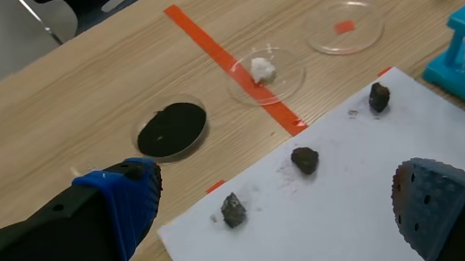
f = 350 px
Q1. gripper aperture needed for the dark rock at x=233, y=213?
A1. 1.9 cm

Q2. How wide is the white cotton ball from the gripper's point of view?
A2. 2.7 cm

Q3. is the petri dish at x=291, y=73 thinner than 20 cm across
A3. Yes

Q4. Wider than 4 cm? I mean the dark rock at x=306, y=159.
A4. No

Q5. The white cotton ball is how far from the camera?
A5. 39.6 cm

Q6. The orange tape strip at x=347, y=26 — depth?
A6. 42.3 cm

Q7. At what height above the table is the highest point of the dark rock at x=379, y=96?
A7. 2.1 cm

